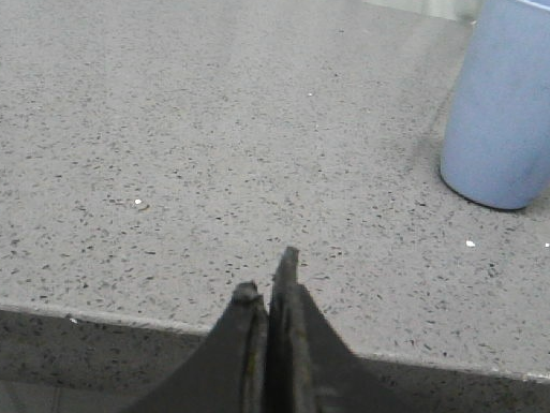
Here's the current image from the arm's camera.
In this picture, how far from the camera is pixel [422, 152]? around 0.340 meters
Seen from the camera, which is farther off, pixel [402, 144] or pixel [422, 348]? pixel [402, 144]
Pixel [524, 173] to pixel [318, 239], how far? around 0.120 meters
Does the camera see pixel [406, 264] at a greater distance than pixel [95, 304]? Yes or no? yes
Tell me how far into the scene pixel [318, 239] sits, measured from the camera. around 0.238 meters
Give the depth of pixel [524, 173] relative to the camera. around 0.274 meters
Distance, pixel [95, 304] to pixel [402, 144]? around 0.231 meters
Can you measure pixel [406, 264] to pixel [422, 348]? around 0.049 meters
